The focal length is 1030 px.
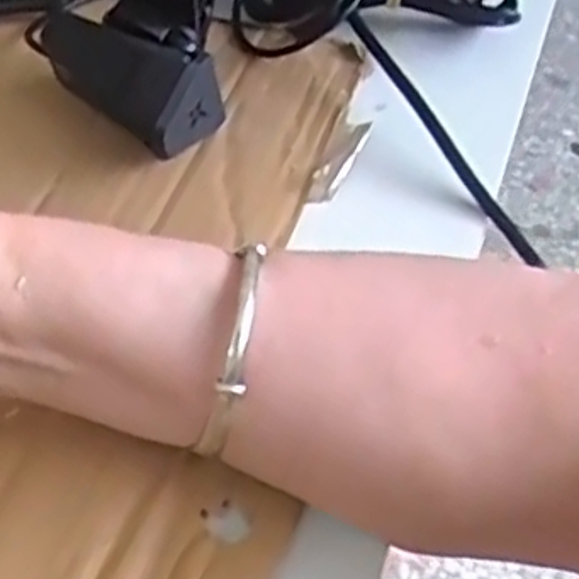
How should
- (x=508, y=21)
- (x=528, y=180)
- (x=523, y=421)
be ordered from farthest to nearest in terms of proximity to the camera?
1. (x=528, y=180)
2. (x=508, y=21)
3. (x=523, y=421)

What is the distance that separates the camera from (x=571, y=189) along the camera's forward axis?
1.514 m

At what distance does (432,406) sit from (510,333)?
2.8 cm

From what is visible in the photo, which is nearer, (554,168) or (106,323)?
(106,323)

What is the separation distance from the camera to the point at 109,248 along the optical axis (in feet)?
0.910

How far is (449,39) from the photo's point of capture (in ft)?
1.495

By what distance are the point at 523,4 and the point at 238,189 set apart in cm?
15.2

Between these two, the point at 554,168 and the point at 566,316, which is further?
the point at 554,168

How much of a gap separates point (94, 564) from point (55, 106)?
0.205 m

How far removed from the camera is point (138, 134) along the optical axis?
395 millimetres

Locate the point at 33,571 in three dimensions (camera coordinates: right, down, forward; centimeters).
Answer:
(-7.2, 7.9, 28.8)

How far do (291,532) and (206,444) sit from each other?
38 mm

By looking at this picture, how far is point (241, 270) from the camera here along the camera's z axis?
0.282 meters

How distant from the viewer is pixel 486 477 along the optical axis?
27.0cm

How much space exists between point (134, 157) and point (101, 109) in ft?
0.095

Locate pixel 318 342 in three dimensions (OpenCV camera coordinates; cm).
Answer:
(0.8, 1.4, 27.1)

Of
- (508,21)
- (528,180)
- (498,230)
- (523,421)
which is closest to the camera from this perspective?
(523,421)

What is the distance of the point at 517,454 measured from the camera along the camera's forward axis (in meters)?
0.268

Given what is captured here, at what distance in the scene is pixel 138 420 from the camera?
285 millimetres

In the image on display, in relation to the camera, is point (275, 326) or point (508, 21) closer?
point (275, 326)

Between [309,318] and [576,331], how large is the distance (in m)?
0.069

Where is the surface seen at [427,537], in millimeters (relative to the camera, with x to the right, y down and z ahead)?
(38, 69, 287)

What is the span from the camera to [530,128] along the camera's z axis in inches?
63.19
